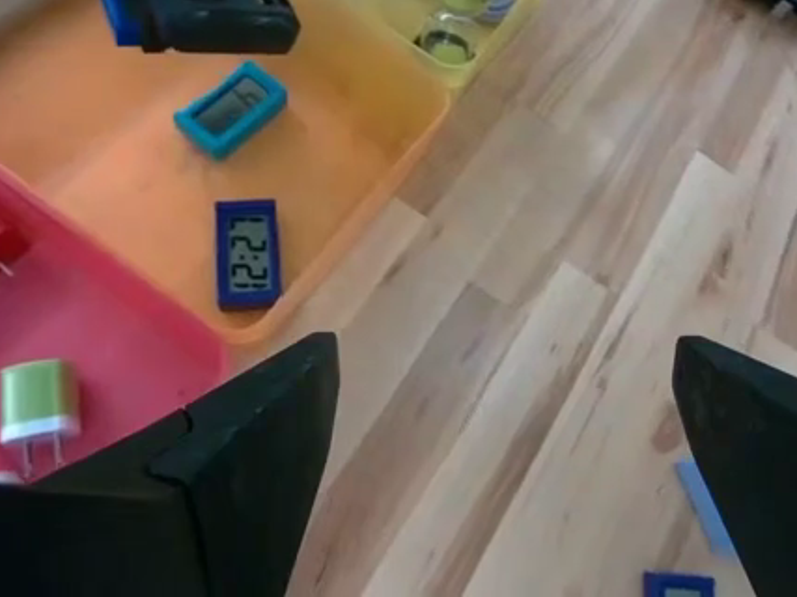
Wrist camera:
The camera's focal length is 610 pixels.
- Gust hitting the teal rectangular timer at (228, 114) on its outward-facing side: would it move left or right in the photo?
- Right
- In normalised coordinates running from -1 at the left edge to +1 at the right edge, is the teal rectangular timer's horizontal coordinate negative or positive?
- Negative
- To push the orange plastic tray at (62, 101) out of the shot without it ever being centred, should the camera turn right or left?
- Right
